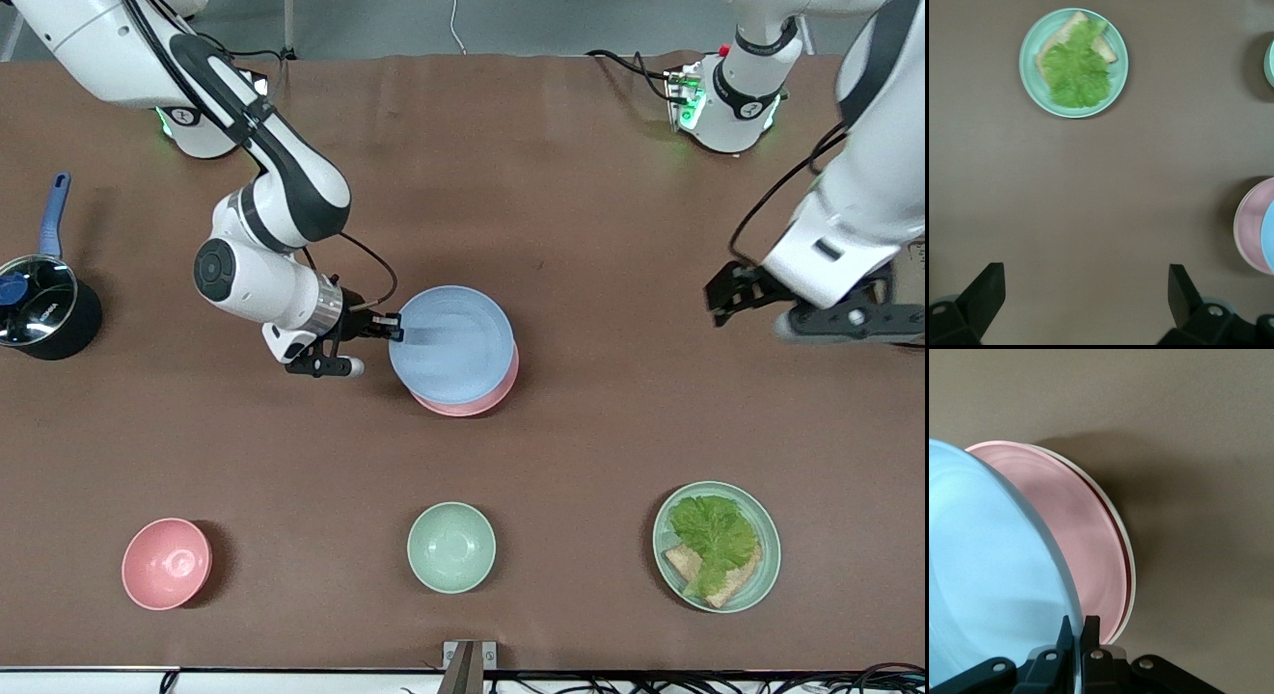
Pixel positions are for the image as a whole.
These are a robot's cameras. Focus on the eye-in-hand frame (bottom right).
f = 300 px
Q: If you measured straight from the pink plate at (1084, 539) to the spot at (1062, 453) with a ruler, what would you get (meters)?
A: 0.070 meters.
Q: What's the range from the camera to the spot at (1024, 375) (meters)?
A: 0.233 meters.
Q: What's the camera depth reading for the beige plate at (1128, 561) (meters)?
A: 0.214 meters.
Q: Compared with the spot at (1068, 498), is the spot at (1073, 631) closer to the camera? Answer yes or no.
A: Yes.
